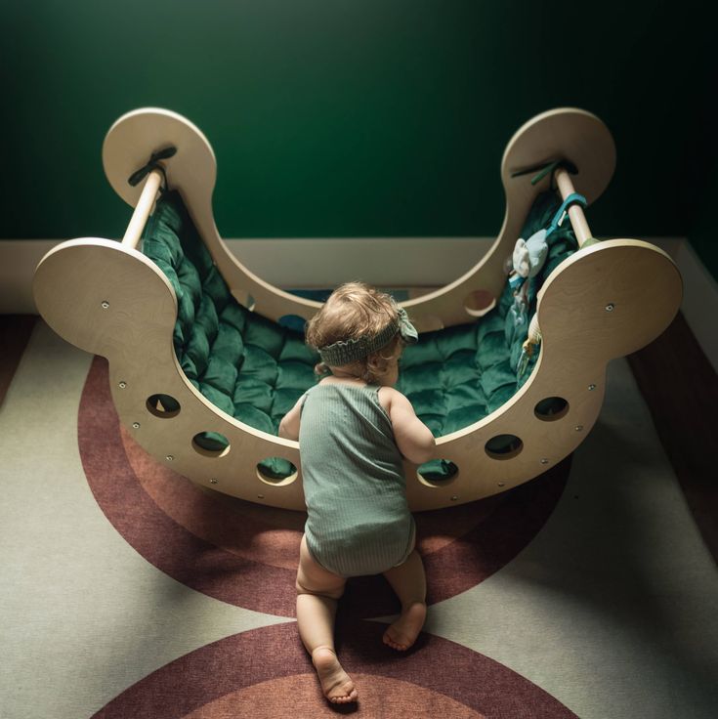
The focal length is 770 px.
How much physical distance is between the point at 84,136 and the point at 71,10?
0.33 m

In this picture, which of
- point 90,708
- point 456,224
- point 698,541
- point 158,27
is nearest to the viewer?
point 90,708

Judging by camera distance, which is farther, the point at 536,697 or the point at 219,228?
the point at 219,228

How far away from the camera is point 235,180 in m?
2.22

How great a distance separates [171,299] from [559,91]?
4.26ft

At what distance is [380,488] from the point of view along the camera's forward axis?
140cm

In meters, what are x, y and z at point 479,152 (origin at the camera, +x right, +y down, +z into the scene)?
(0.34, -0.59, 2.19)

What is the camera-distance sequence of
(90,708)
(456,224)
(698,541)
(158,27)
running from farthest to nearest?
(456,224), (158,27), (698,541), (90,708)

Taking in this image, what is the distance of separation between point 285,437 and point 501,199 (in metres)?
1.10

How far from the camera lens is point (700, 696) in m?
1.37

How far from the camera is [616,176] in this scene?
7.34ft

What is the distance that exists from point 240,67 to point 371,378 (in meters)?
1.06

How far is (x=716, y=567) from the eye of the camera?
1.58m

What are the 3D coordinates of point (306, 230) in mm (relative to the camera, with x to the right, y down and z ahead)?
(-159, -390, 2326)

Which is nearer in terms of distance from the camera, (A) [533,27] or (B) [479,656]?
(B) [479,656]

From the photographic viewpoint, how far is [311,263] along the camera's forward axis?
2.38 meters

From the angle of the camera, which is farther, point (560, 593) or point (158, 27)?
point (158, 27)

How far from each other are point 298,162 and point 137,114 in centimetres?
61

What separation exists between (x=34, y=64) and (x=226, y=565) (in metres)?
1.40

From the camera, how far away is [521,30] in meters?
2.00

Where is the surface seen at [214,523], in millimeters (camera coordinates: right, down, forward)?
(-313, 354, 1671)

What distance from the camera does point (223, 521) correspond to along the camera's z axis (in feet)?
5.49

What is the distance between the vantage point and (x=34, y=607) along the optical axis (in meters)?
1.50
